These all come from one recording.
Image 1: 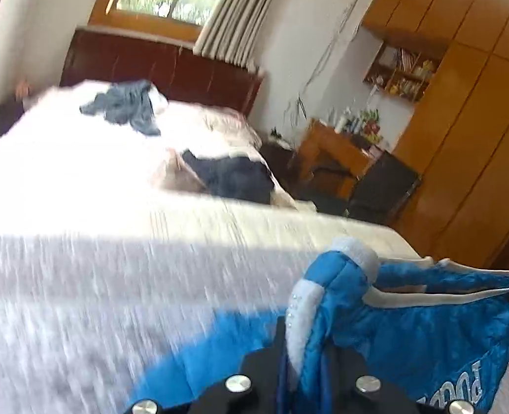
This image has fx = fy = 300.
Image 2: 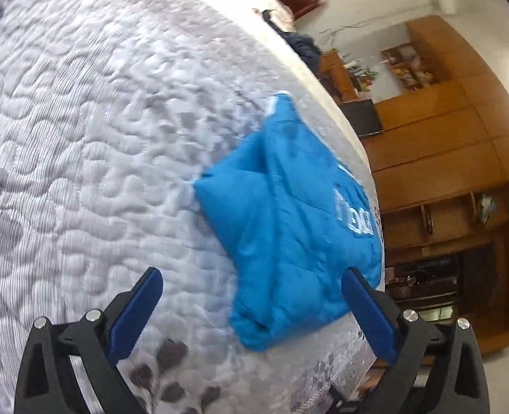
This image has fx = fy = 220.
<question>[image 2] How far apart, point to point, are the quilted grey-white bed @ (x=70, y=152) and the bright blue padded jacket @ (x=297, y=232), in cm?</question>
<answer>21 centimeters</answer>
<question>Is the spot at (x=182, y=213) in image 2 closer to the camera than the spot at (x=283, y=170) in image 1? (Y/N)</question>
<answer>Y</answer>
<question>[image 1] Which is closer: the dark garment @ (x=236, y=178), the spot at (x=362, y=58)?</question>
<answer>the dark garment @ (x=236, y=178)</answer>
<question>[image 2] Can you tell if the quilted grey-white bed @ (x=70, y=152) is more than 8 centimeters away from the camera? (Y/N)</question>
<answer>Y</answer>
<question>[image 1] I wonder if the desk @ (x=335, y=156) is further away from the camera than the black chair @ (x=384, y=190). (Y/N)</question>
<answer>Y</answer>
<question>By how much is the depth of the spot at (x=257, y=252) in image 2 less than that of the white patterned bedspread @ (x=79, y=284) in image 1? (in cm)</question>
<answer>18 centimeters</answer>
